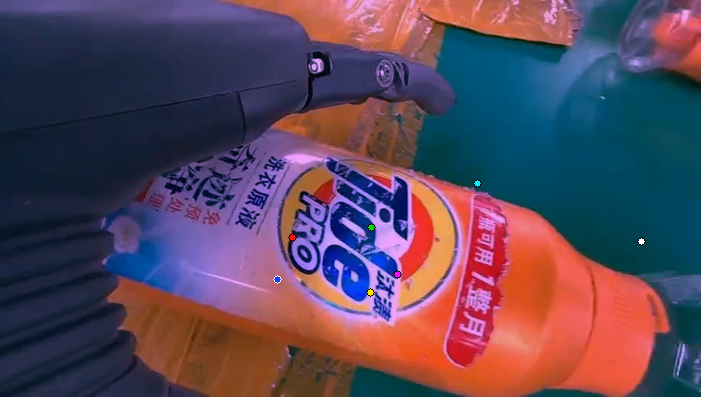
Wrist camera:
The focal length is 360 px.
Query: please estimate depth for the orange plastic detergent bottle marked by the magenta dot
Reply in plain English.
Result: Depth: 118 mm.
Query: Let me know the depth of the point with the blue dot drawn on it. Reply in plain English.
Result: I'd estimate 120 mm.
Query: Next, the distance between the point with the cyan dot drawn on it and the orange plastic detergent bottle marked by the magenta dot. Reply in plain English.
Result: ~120 mm
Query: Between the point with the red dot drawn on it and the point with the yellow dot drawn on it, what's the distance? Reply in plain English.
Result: Roughly 32 mm.
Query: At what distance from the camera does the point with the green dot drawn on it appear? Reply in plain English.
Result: Somewhere near 122 mm.
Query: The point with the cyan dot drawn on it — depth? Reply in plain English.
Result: 215 mm or so.
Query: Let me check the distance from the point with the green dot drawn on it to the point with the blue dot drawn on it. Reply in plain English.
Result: Around 37 mm, point to point.
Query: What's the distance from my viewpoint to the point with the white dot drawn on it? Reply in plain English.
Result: Its depth is about 200 mm.
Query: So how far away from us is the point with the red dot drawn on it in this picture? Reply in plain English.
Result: Roughly 122 mm from the viewpoint.
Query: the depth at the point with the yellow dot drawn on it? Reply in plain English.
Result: I'd say 117 mm.
